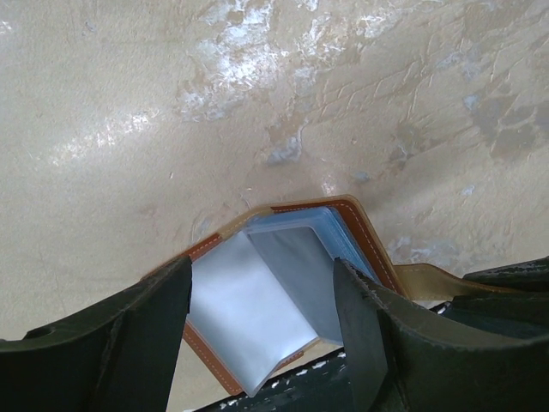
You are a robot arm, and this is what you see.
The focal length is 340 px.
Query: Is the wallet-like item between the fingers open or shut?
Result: It is open, showing the clear sleeves inside.
Query: Say the depth of point (196, 87). Answer in mm.
Result: 175mm.
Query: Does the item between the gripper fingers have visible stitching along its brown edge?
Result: Yes, it does.
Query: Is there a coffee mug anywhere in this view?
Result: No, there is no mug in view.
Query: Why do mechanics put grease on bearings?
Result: Grease reduces friction and wear between the moving parts.
